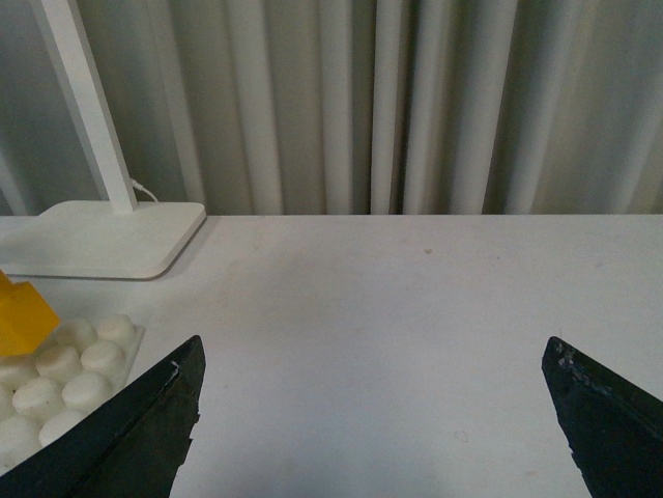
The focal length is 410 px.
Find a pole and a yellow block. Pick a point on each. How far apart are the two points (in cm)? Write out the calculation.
Pole: at (84, 104), depth ≈ 46.2 cm
Yellow block: at (21, 312), depth ≈ 25.3 cm
Gap across the image ≈ 22.4 cm
Depth gap = 46.2 - 25.3 = 20.9 cm
Distance = √(gap across the image² + depth gap²) = √(22.4² + 20.9²) = 30.6 cm
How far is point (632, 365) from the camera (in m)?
0.320
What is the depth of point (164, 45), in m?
0.490
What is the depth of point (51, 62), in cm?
52.0
